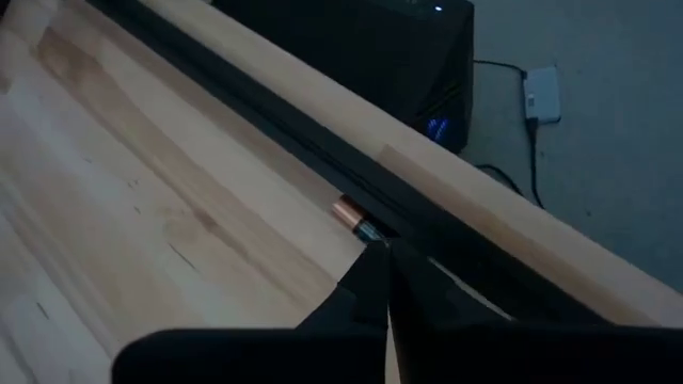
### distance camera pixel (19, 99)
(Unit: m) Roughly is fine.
Roughly 0.28 m.

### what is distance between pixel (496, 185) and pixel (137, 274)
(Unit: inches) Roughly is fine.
Roughly 9 in.

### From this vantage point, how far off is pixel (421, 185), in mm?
Roughly 151 mm.

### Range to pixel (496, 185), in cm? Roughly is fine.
Roughly 15 cm.

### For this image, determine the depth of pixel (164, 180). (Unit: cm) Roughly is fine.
Roughly 22 cm.

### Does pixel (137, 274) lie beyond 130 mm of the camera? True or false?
True.

